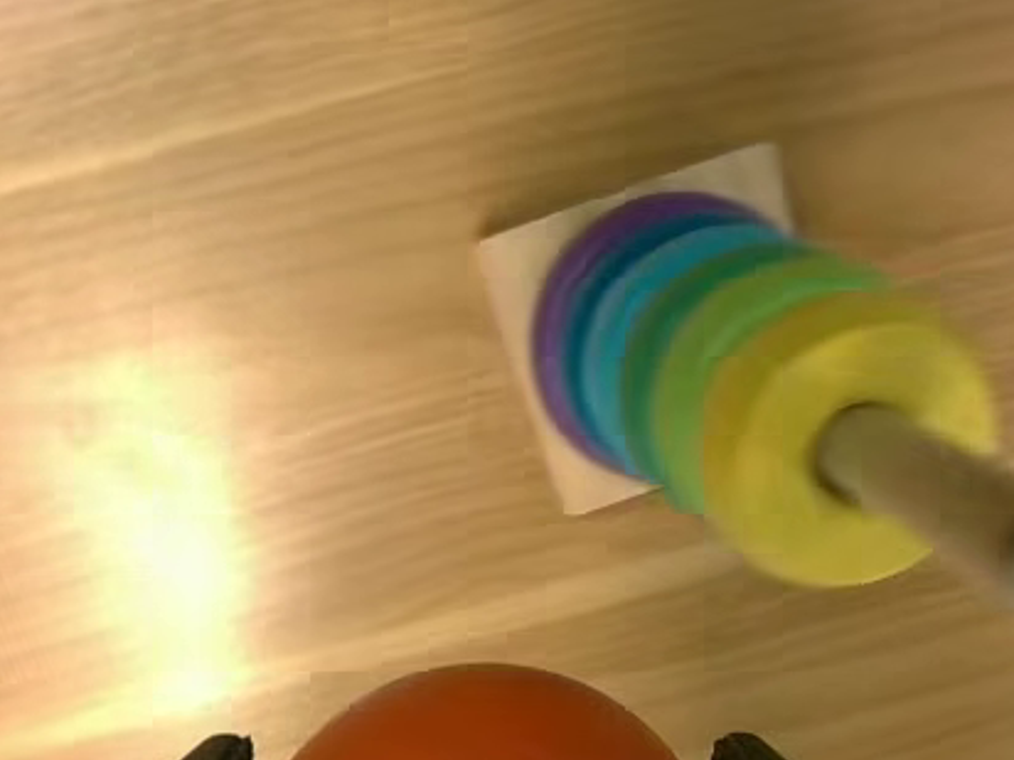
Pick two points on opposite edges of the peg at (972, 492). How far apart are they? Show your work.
Physical span ≈ 1.4 cm
Endpoints: (938, 551), (993, 458)
Span in pixels = sqrt((993 - 938)^2 + (551 - 458)^2) = 108 px
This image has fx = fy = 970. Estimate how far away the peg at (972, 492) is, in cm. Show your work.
Depth = focal length * physical span / span in pixels = 970 * 1.4 / 108 = 12.6 cm
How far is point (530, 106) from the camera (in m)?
0.27
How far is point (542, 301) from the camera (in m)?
0.26
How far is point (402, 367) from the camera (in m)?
0.28
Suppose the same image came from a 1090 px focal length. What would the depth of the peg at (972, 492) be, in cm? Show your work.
Depth = focal length * physical span / span in pixels = 1090 * 1.4 / 108 = 14.1 cm
